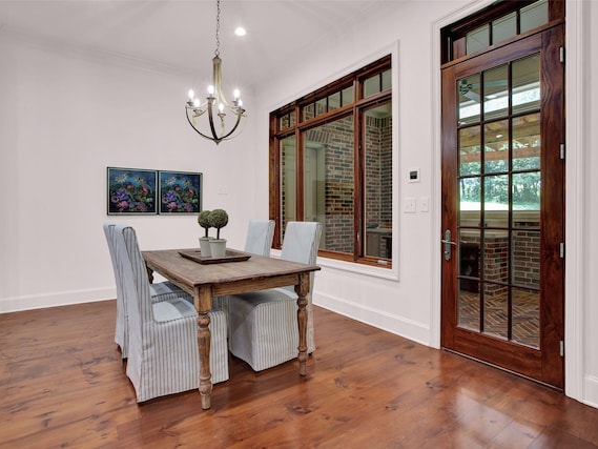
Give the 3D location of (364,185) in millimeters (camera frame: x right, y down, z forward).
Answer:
(692, -413, 3731)

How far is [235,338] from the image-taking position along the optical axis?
2.64 metres

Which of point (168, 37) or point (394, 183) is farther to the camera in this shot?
point (168, 37)

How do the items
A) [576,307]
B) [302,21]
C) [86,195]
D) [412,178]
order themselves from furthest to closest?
[86,195]
[302,21]
[412,178]
[576,307]

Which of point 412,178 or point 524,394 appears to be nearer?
point 524,394

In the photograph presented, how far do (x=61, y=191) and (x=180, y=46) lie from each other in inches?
87.4

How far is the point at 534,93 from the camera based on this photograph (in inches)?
89.1

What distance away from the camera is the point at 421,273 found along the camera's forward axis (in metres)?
2.95

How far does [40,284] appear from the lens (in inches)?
161

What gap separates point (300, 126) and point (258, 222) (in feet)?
5.76

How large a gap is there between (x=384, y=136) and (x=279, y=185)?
1.95m

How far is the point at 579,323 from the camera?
2015 millimetres

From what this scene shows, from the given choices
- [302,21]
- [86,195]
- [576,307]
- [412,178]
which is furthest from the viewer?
[86,195]

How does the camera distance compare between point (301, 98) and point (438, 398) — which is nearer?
point (438, 398)

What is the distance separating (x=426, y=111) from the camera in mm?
2906

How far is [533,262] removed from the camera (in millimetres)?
2270

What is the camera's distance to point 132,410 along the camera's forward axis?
197 centimetres

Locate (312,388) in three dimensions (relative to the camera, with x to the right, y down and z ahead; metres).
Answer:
(0.09, 1.03, 2.22)

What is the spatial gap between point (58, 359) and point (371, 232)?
2.95m

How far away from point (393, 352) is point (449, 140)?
1720mm

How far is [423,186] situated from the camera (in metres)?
2.94

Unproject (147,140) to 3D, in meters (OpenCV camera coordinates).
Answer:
(-2.00, -1.11, 4.68)

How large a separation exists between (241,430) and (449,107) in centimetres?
263
